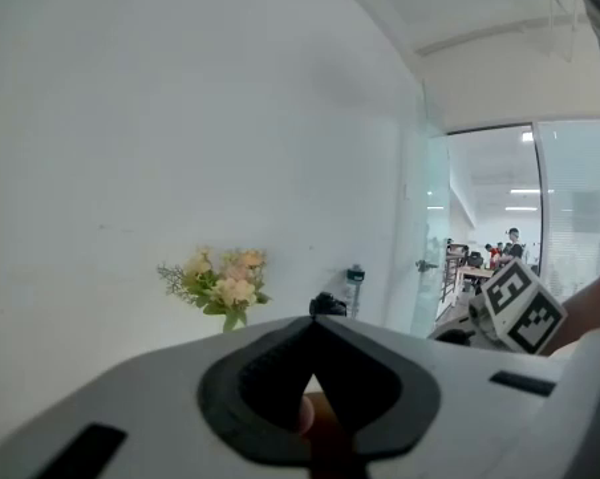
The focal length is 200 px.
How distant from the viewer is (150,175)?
352 millimetres

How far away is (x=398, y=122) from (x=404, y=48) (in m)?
1.115

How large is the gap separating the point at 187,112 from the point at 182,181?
0.162m

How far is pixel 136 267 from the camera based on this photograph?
355 millimetres

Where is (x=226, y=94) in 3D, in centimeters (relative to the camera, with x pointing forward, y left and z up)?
(41.6, 19.1, 36.0)

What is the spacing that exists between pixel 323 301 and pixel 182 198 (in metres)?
0.406

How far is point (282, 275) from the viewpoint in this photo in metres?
0.586

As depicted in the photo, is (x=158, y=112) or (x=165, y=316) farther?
(x=165, y=316)

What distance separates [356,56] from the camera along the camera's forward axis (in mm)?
698

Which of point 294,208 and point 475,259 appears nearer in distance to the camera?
point 294,208

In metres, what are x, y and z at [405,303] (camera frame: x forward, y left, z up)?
(1.202, -0.686, -0.431)

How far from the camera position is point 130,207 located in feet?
1.105

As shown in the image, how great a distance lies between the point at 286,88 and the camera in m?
0.514

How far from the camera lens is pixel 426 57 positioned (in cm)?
136.2

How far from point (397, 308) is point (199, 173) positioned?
4.034 feet

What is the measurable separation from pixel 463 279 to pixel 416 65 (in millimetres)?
3708

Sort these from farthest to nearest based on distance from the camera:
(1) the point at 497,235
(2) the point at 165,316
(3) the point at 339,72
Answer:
(1) the point at 497,235, (3) the point at 339,72, (2) the point at 165,316

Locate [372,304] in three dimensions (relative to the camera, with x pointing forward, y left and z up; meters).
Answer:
(0.924, -0.347, -0.321)

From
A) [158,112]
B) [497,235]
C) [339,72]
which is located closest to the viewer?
[158,112]

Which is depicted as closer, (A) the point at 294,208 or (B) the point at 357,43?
(A) the point at 294,208

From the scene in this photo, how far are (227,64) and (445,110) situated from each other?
2.026m

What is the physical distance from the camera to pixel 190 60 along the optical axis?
13.48 inches

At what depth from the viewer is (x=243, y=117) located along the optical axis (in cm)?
45.5
